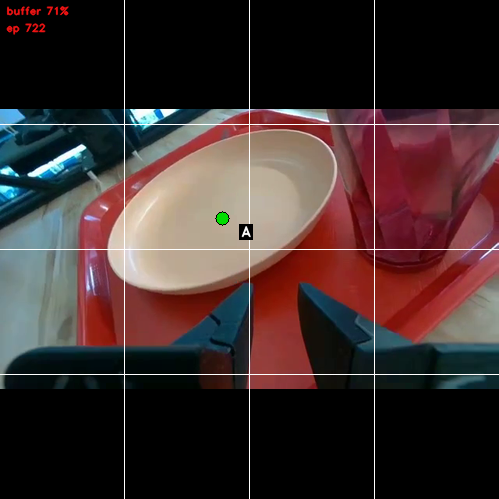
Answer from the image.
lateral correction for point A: left
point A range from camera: 28.6 cm
